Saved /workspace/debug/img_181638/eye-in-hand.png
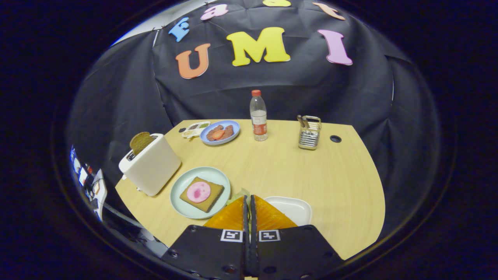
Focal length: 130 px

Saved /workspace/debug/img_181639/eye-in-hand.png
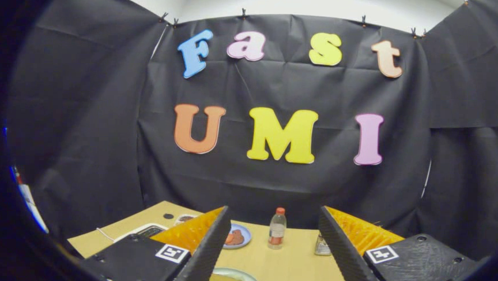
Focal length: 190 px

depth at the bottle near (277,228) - 60.4 cm.
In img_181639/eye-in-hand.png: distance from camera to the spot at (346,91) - 84.4 cm.
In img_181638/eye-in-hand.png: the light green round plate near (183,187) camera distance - 34.5 cm.
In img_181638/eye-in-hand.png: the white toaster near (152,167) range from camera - 31.1 cm.
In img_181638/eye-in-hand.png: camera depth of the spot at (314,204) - 25.0 cm.
